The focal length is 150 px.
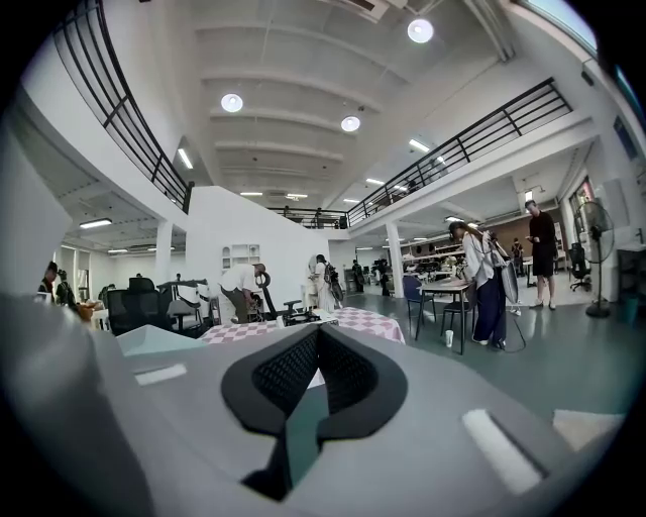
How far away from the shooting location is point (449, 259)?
1.983 meters

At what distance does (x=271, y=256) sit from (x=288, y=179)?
17.852 ft

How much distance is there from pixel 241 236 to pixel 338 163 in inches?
227.56

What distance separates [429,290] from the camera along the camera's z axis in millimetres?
1599

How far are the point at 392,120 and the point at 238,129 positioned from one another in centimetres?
541.3

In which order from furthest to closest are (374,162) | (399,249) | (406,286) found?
(374,162) → (399,249) → (406,286)

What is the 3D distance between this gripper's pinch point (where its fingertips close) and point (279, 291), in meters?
4.105

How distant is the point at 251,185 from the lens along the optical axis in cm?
754.8

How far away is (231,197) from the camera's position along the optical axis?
149.20 inches

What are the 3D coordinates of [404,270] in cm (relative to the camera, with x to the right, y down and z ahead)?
(253.4, 51.2, 435.9)

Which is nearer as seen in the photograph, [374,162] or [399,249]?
[399,249]

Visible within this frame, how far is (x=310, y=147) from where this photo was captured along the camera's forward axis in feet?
18.836

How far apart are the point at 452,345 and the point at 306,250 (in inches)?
153.19

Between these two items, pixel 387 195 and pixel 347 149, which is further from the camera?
pixel 347 149

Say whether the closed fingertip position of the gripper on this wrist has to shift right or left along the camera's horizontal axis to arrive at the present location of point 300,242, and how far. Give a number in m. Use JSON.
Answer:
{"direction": "left", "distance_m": 0.624}

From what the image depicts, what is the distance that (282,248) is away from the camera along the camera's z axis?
4131 mm

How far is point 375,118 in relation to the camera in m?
4.261

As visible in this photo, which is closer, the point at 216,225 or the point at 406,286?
the point at 406,286

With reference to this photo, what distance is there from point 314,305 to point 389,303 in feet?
6.817

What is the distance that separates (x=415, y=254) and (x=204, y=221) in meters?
6.275

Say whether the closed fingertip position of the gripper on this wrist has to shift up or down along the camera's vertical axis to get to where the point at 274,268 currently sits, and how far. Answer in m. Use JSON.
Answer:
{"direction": "down", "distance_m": 0.336}

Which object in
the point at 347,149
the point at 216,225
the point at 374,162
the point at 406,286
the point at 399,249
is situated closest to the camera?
the point at 406,286

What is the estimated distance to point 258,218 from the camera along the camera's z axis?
399.1cm

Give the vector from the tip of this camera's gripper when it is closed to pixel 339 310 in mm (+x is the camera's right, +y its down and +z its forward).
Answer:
(163, 454, 1195)

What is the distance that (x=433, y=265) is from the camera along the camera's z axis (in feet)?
11.324

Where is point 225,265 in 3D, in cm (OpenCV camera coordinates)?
(-242.6, 29.1, 346.4)

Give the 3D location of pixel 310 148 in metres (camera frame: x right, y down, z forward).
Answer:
(-0.499, -4.485, 5.788)
